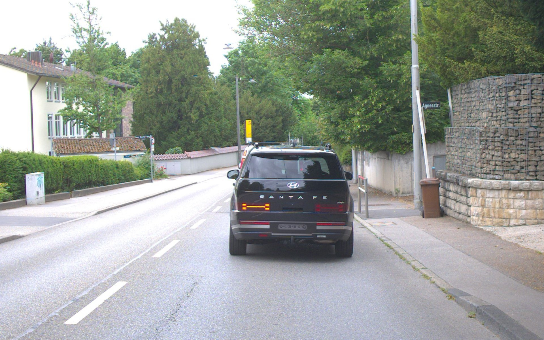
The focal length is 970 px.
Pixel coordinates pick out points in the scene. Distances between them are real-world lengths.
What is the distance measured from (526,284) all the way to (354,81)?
22.1m

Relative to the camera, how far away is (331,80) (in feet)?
112

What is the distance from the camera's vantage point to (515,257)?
565 inches

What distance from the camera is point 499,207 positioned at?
61.5 ft

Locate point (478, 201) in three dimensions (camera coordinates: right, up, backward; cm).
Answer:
(423, -70, -1972)

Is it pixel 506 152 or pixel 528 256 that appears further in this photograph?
pixel 506 152

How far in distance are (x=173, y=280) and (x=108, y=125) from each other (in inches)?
2696

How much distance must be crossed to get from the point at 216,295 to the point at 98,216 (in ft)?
57.4

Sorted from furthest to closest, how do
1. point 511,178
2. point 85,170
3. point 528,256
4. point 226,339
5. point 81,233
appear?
point 85,170
point 81,233
point 511,178
point 528,256
point 226,339

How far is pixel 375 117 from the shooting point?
3230cm

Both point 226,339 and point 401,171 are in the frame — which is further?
point 401,171

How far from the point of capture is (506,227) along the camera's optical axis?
735 inches

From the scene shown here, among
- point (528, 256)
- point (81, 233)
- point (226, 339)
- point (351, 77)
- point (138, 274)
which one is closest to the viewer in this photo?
point (226, 339)

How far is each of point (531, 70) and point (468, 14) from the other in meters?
2.57

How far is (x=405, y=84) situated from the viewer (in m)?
32.8

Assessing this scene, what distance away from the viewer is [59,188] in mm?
37056

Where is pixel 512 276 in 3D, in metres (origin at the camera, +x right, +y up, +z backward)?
(3.09, -1.39, -12.37)

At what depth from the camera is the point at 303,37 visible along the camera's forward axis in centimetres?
3410

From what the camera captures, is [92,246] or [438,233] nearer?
[92,246]

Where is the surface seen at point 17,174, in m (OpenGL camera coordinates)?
(-8.47, -0.27, -32.49)

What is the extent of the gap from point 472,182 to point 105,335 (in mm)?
12858

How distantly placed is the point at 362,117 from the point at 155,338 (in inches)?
972

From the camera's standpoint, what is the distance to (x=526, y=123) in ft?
60.9
